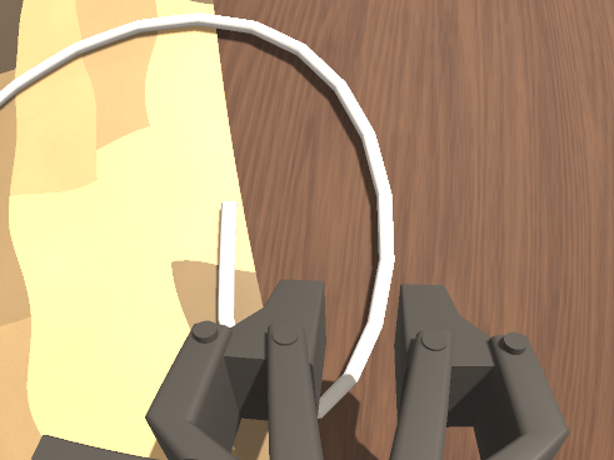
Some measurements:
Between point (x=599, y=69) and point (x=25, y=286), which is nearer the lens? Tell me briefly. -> I'd say point (x=25, y=286).
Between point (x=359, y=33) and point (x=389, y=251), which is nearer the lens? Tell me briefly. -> I'd say point (x=389, y=251).
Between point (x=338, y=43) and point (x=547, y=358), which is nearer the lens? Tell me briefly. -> I'd say point (x=547, y=358).
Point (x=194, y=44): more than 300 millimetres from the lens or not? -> no
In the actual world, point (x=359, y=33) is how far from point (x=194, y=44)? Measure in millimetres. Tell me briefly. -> It comes to 63 millimetres.
